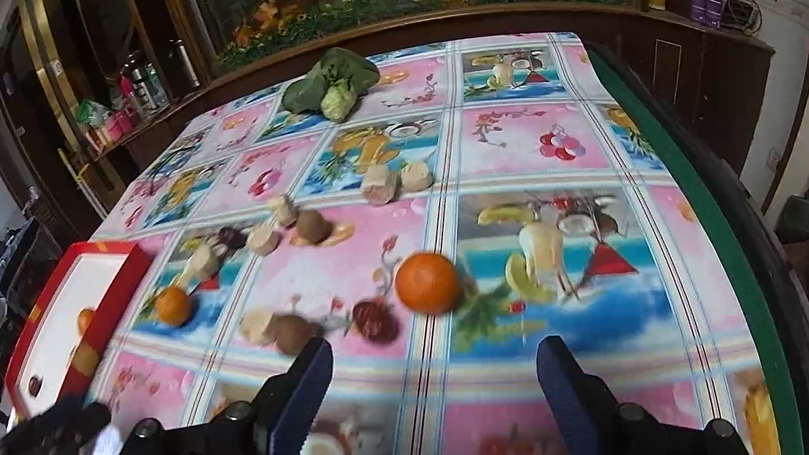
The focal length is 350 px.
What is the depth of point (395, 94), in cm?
41.5
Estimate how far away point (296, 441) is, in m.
0.074
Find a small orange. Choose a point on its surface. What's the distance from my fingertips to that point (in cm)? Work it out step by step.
Where the fingertips would meet: pixel (435, 349), depth ≈ 12.9 cm
Small orange: pixel (429, 287), depth ≈ 16.8 cm
Ahead = object depth − fingertip depth = 16.8 − 12.9 = 3.9 cm
Right of the fingertips ≈ -0.3 cm
Down from the fingertips ≈ -2.0 cm
Distance = √(ahead² + right² + down²) = √(3.9² + (-0.3)² + (-2.0)²) = 4.4 cm
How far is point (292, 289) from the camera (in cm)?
21.6
